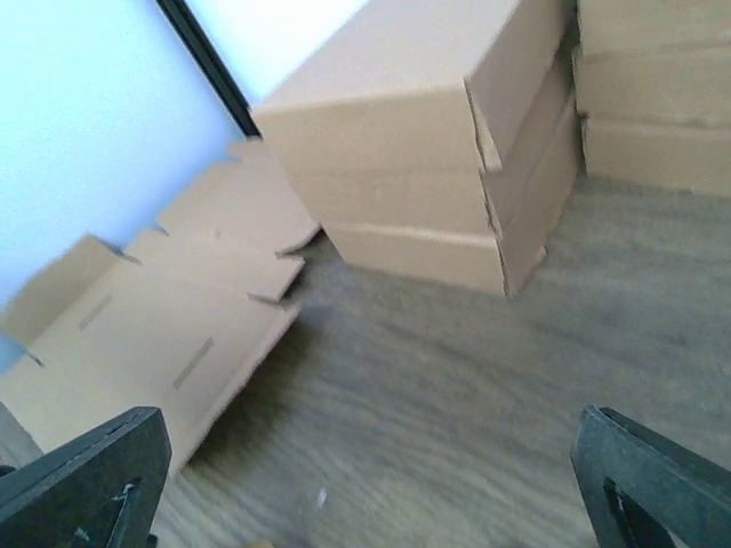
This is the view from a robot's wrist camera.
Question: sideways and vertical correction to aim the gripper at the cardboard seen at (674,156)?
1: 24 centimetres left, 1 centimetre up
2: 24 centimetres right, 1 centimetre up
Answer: 2

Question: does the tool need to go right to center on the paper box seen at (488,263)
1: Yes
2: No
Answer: 1

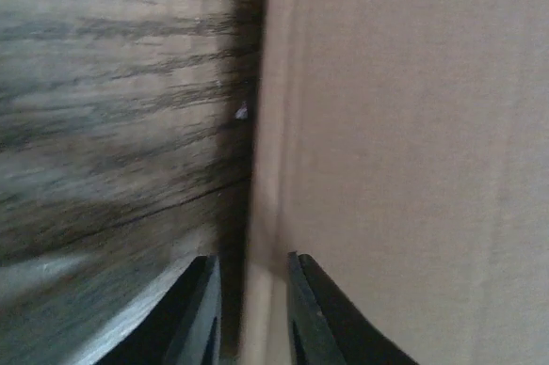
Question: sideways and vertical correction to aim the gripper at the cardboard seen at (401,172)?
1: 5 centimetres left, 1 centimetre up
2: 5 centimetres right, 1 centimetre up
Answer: 2

